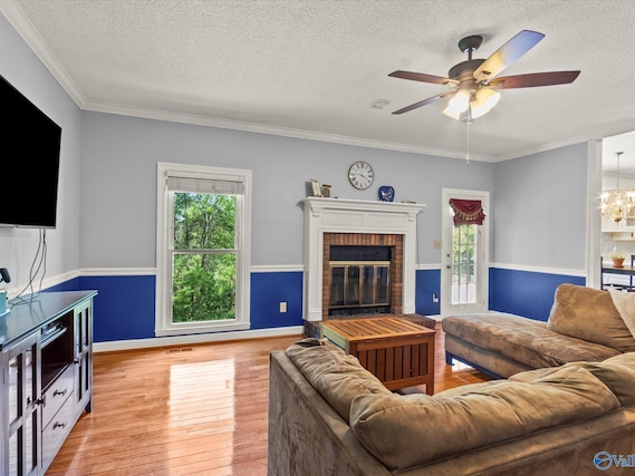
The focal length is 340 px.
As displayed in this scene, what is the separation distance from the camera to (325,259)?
4.46 metres

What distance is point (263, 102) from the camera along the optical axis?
3.48 meters

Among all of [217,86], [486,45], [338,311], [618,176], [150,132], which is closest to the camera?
[486,45]

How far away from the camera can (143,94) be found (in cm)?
329

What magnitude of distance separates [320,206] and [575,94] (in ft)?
9.03

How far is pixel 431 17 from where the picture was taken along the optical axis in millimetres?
2152

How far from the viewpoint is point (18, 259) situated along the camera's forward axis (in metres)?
2.22

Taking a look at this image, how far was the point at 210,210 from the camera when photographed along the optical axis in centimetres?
402

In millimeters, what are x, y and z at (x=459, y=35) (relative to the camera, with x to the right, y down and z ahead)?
(947, -1362, 2327)

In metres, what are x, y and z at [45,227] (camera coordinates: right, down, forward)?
(-1.82, -0.07, 2.22)

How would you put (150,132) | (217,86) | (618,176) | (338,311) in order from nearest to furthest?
(217,86) < (150,132) < (338,311) < (618,176)

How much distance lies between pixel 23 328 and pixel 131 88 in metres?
2.53

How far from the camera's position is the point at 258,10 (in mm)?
2103

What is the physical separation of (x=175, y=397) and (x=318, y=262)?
7.46 ft

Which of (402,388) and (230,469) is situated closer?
(230,469)

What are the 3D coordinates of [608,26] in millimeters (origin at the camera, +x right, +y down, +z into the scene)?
(1859, -1356, 2257)

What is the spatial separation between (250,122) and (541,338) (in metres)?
3.61

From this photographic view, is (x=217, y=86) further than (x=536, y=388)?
Yes

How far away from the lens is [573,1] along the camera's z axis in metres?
2.03

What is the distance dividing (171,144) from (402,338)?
125 inches

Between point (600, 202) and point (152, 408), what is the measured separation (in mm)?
5371

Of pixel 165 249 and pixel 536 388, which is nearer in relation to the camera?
pixel 536 388

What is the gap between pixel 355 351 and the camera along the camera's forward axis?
2513 mm
